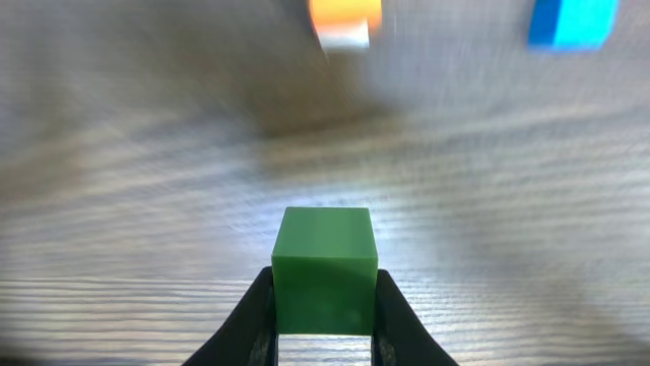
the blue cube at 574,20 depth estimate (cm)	16.7
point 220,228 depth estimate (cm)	20.5
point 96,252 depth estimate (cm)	20.8
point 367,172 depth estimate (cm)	19.5
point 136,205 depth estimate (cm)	19.9
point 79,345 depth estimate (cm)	23.1
